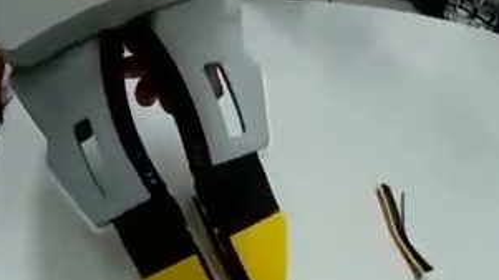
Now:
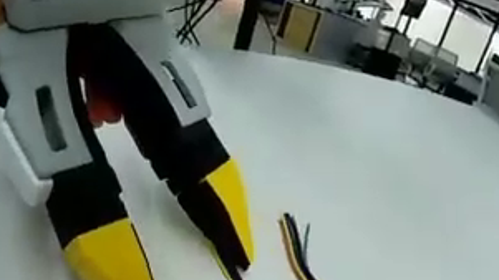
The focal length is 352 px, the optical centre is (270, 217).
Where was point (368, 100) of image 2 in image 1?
[434, 46]
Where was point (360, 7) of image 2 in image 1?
out of view
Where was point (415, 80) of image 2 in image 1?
[466, 11]
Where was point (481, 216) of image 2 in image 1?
out of view
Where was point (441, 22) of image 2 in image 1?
out of view
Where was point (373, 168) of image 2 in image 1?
[452, 125]
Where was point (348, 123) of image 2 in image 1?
[421, 75]
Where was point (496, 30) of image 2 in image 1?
out of view
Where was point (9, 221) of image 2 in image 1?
hidden
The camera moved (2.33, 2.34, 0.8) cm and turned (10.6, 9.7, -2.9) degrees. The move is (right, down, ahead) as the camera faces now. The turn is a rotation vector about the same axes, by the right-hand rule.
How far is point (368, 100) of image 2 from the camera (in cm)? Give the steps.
In image 1: (434, 46)
Lens distortion: too large to triangulate
Estimated depth: about 51.0 cm
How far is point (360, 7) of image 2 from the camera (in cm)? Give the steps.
In image 1: out of view, so can't triangulate
Estimated depth: about 451.4 cm
